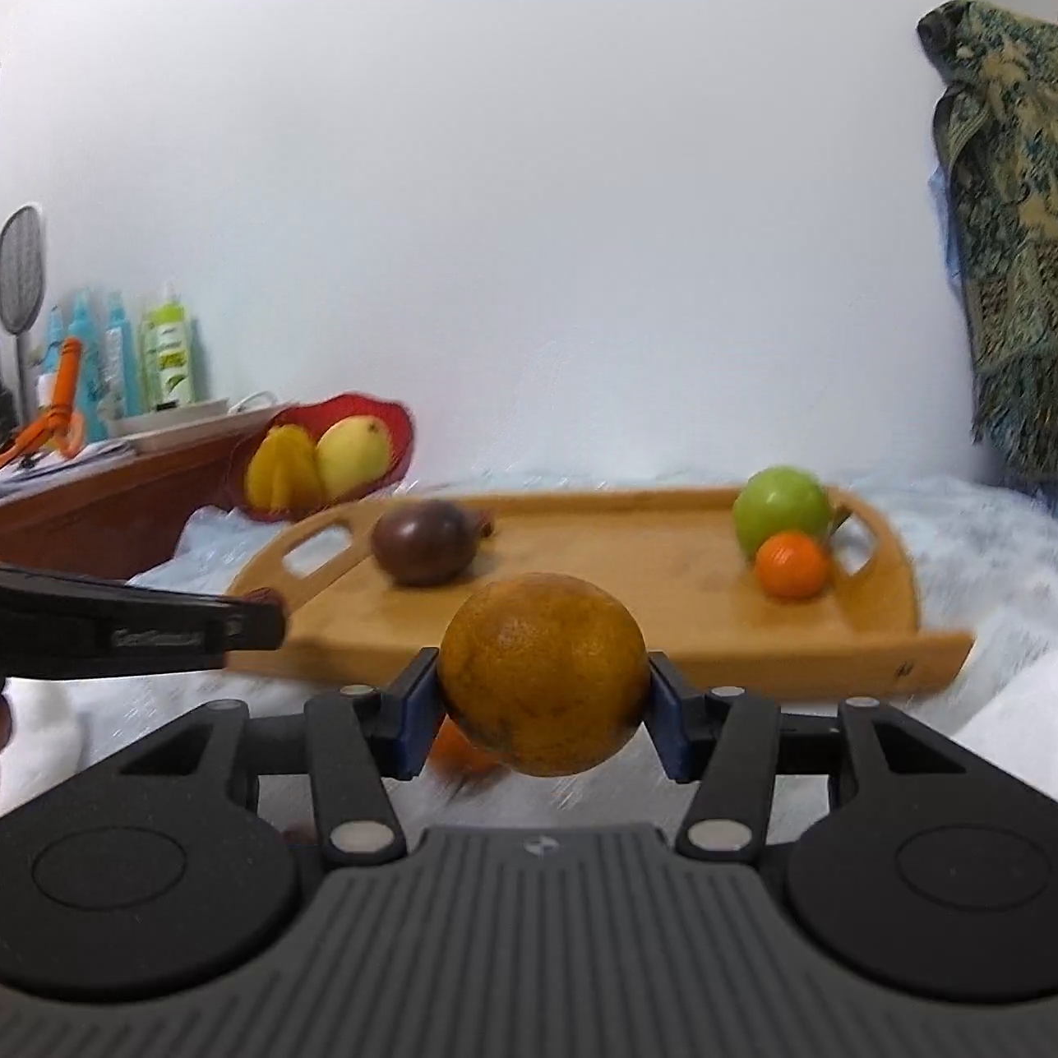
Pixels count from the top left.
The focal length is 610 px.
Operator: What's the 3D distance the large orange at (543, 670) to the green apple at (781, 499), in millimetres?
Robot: 242 mm
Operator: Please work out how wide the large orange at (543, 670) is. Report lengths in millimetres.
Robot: 41 mm
